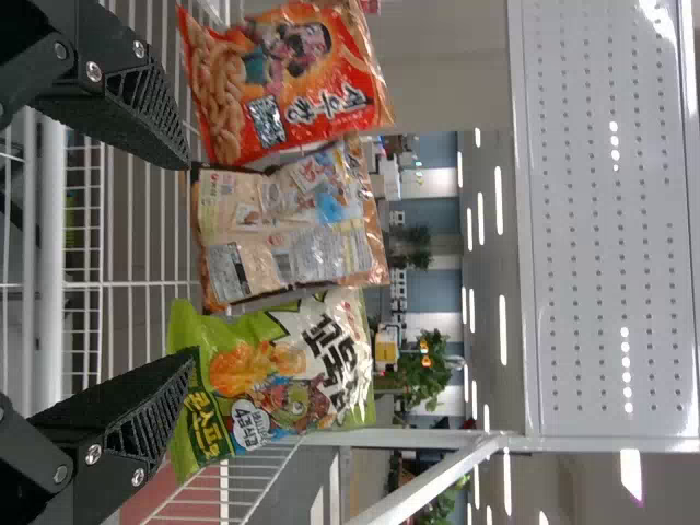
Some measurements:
The distance between the lens and the point at column 456, row 33 is 153.2 cm.
The actual distance between the point at column 648, row 95 and the point at column 456, row 33 is close to 124.2 cm.
Along the camera's viewing axis, the point at column 315, row 268 is 45.2 cm out.
The point at column 287, row 384 appears at a camera distance of 43.2 cm.
